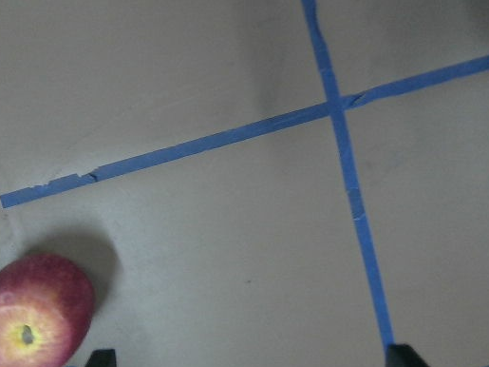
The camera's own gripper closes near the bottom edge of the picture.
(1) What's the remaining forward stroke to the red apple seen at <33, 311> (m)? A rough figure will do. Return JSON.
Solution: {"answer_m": 0.11}
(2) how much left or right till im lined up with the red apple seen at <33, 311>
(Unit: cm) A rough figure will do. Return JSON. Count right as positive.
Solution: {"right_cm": -12}
